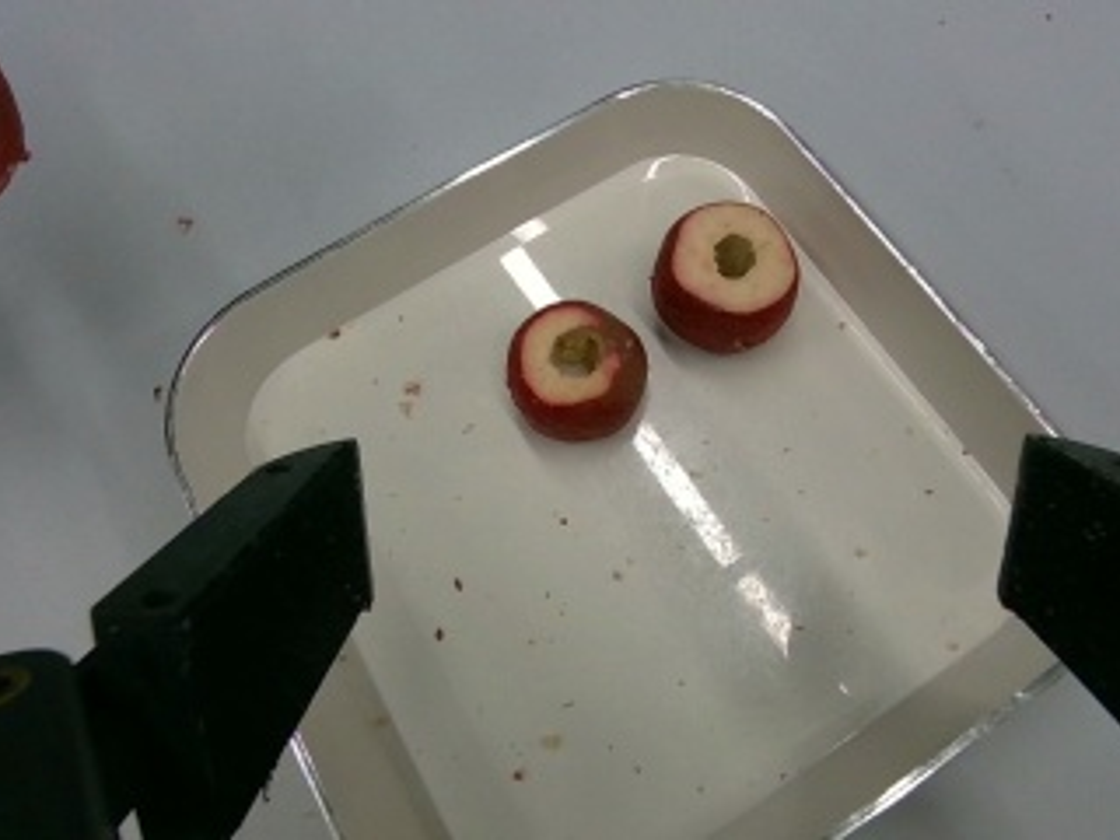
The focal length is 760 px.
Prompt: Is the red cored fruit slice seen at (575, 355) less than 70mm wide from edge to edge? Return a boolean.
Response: true

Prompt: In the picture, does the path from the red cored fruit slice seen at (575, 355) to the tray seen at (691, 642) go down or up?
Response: down

